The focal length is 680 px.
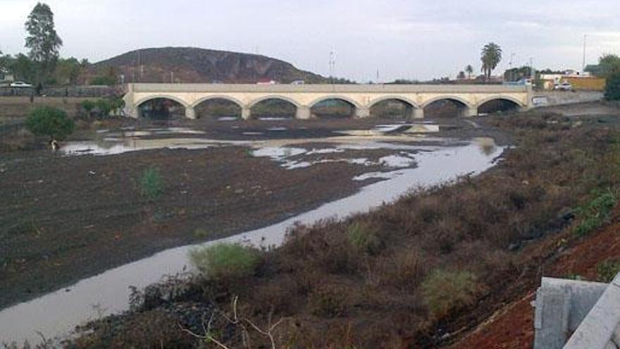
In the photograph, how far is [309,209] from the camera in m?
21.6

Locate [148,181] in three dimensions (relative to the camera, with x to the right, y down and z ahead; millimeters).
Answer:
(-5463, 238, 22953)

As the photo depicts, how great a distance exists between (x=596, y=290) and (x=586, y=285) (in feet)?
0.26

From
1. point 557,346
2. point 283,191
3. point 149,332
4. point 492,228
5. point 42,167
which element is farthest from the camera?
point 42,167

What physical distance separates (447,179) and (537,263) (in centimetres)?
1687

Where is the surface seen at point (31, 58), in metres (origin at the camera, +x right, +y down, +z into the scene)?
(-27.68, -11.48, 67.50)

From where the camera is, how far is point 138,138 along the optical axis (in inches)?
1891

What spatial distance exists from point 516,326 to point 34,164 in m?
28.4

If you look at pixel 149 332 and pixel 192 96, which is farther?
pixel 192 96

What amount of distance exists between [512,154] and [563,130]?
506 inches

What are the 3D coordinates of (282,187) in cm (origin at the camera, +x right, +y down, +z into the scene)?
(-102, 50, 2550)

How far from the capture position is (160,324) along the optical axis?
32.6ft

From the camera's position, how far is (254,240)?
1711 centimetres

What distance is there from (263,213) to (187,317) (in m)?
10.2

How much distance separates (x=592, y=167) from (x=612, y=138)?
11.6m

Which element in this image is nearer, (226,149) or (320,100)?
(226,149)

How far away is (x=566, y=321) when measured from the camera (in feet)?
16.4

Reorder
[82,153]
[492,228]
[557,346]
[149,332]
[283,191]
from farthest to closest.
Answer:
[82,153]
[283,191]
[492,228]
[149,332]
[557,346]

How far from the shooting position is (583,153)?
2817cm

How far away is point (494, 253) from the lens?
1291 cm

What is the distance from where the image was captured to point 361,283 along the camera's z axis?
1214 centimetres

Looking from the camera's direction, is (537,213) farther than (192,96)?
No

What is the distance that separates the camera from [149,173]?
80.2ft
